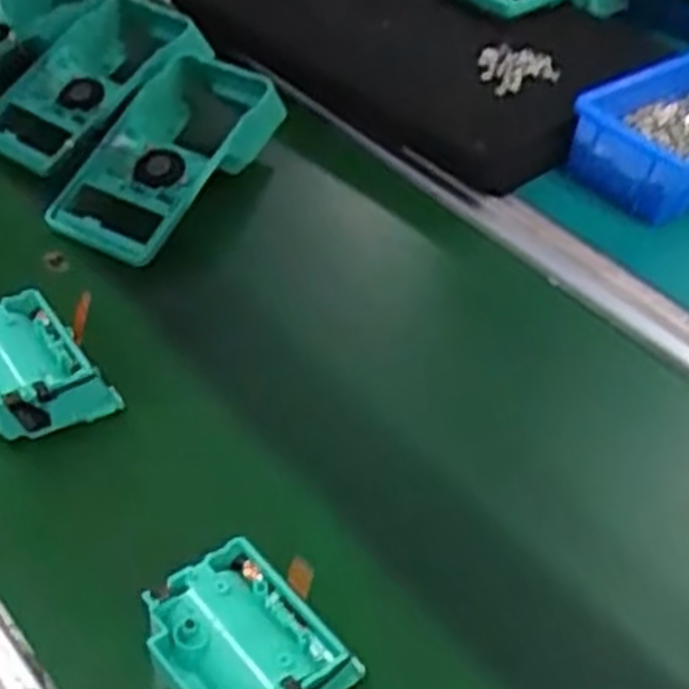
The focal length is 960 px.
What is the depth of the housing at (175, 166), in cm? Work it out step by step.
Endpoints: (243, 68), (92, 249)
True size ≈ 16.3 cm
Apparent size = sqrt((243 - 92)^2 + (249 - 68)^2) = 236 px
Depth = focal length * true size / apparent size = 960 * 16.3 / 236 = 66.3 cm
